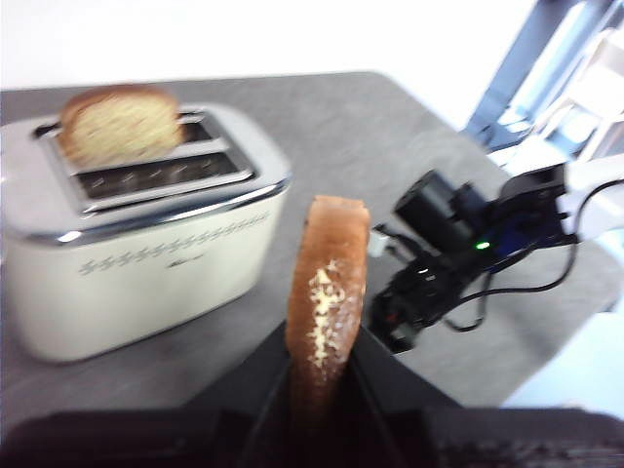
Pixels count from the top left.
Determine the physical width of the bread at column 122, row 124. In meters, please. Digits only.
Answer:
0.065
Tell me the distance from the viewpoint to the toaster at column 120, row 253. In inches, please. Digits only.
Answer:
13.8
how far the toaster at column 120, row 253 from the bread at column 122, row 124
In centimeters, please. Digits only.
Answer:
11.1
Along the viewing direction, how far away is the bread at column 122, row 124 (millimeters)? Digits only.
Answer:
377
